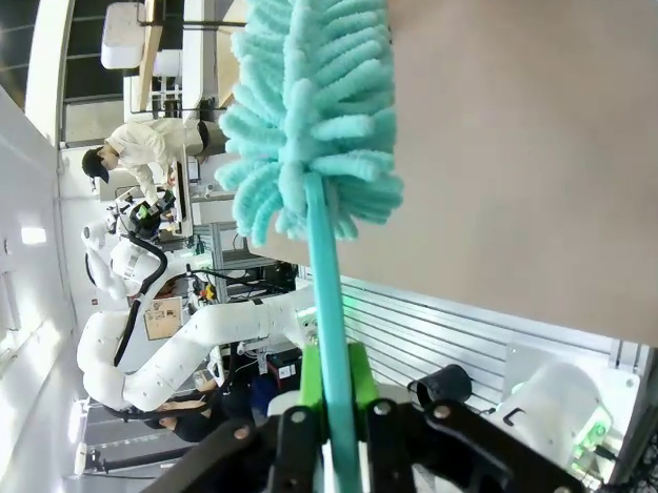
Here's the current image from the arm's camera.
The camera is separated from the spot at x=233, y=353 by 99 inches.
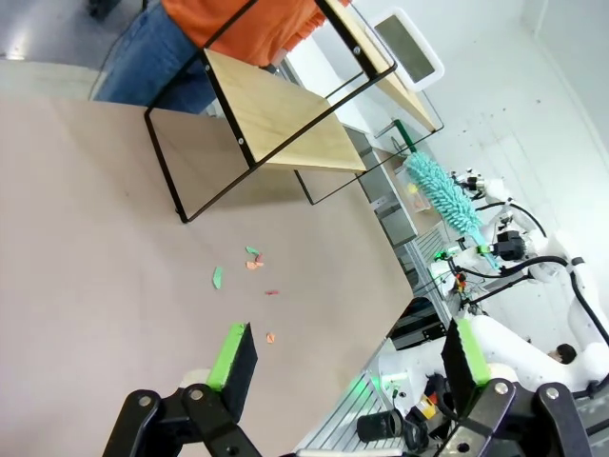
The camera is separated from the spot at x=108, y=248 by 15 inches.
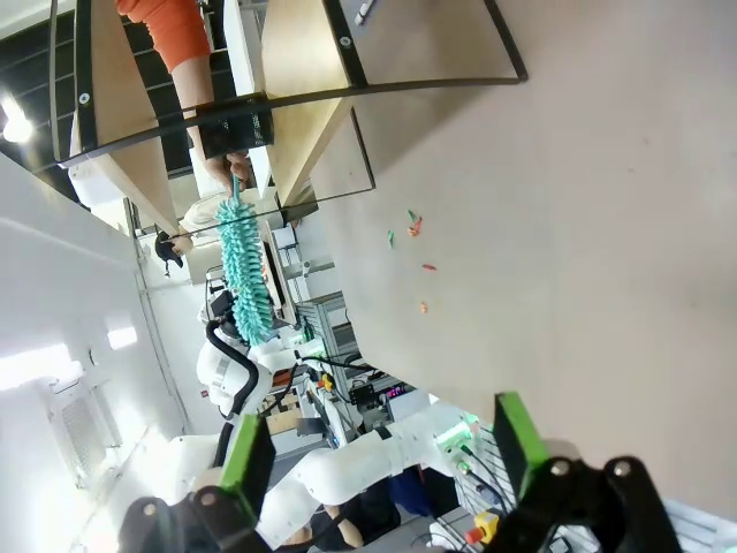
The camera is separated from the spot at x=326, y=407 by 103 inches.
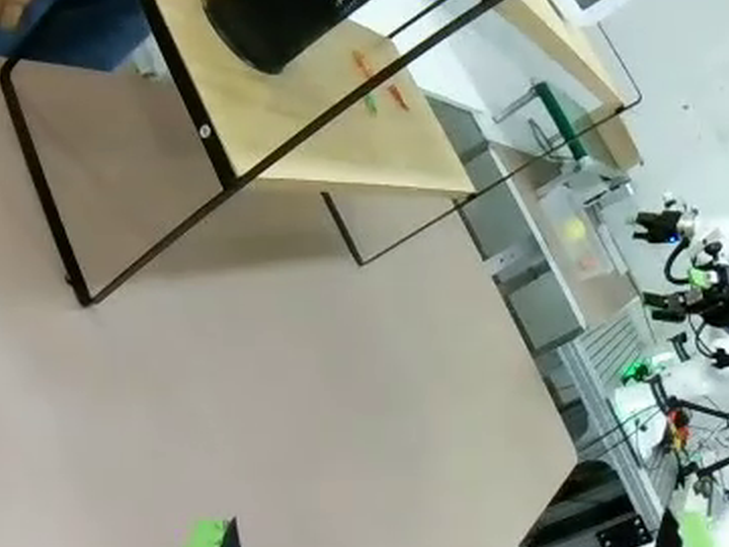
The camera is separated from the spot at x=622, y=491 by 77 inches.
